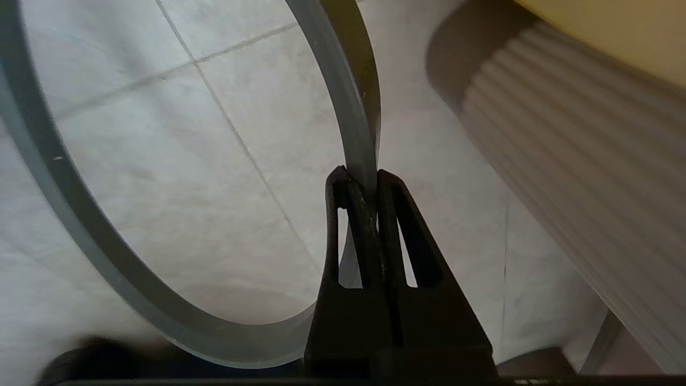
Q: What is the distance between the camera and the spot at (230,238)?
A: 47 cm
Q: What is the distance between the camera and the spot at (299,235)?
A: 49 cm
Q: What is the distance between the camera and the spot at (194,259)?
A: 48 cm
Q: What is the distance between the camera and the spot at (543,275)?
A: 66 cm
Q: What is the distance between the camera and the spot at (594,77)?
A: 19 cm
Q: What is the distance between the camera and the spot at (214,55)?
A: 32 cm
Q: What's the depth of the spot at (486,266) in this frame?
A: 61 cm
